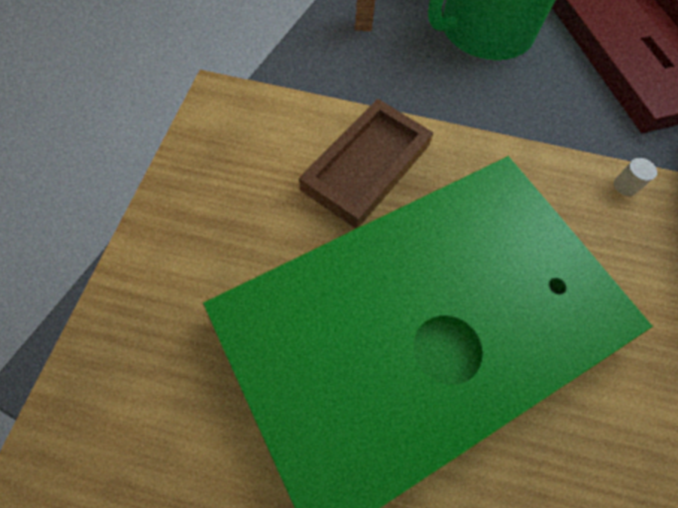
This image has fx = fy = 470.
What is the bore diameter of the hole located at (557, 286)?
1.1 centimetres
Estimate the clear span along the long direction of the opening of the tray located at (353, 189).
7.4 centimetres
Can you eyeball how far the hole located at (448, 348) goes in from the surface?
1.1 centimetres
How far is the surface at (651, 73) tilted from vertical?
90 deg
